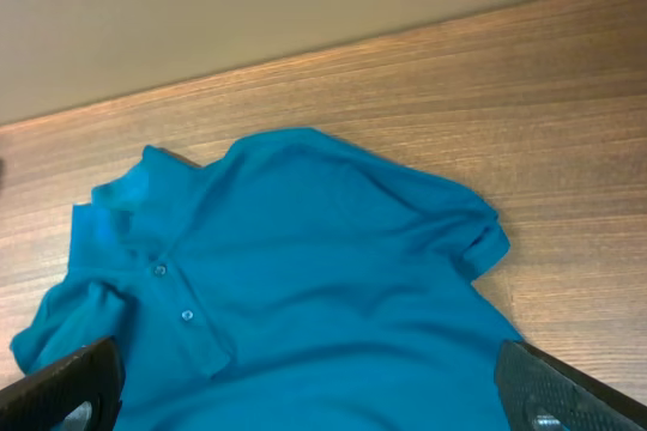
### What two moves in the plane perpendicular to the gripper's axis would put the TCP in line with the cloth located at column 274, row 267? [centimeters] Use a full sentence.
To line the gripper up with the cloth located at column 274, row 267 in its own frame, it should move 4.6 centimeters to the left and 14.5 centimeters down.

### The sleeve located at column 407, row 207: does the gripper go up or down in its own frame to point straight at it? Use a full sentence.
For pointing at the sleeve located at column 407, row 207, the required vertical shift in the gripper's frame is down.

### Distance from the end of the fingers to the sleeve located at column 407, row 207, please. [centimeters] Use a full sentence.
The straight-line distance between the gripper tips and the sleeve located at column 407, row 207 is 29.7 centimeters.

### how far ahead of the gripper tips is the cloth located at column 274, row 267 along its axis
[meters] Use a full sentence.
Moving straight along its axis, the tool tip reaches the level of the cloth located at column 274, row 267 after 0.270 meters.

